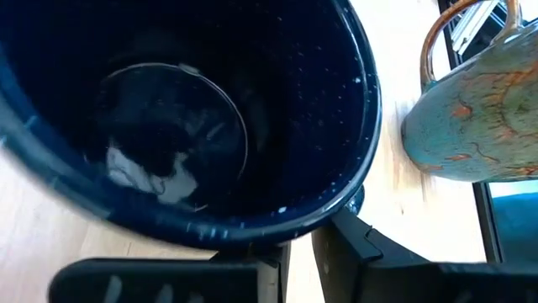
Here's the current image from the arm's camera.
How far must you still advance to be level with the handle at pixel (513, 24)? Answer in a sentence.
The axial distance from the jaws to the handle at pixel (513, 24) is 113 mm.

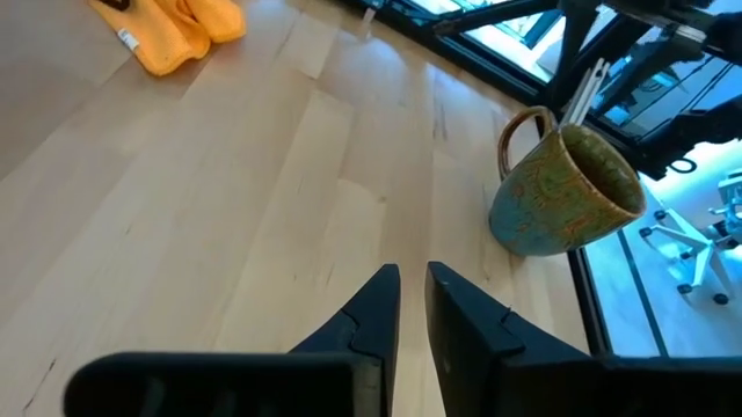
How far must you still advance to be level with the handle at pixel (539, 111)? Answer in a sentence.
The axial distance from the jaws to the handle at pixel (539, 111) is 282 mm.

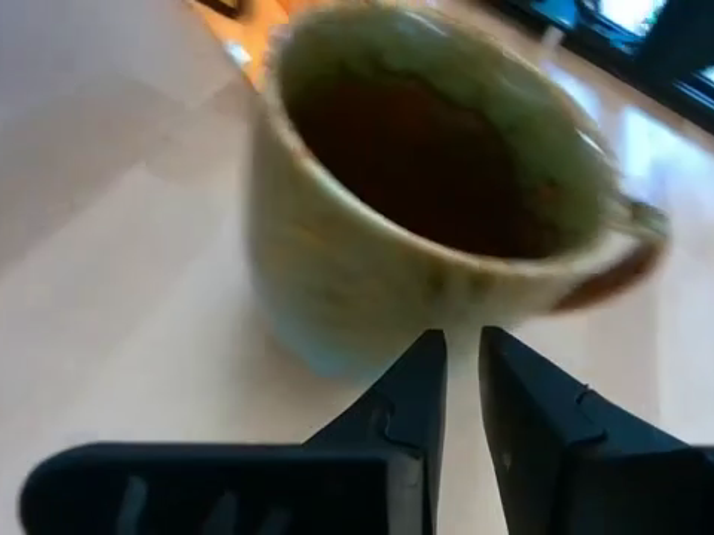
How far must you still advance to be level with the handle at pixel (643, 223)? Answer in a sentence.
The axial distance from the jaws to the handle at pixel (643, 223) is 49 mm.

